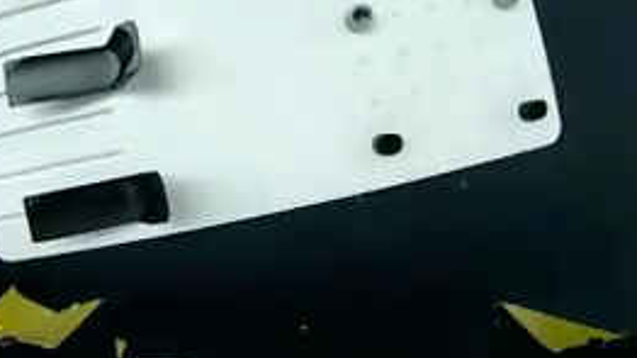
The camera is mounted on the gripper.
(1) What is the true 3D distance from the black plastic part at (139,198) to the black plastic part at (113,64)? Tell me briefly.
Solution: Close to 5.8 centimeters.
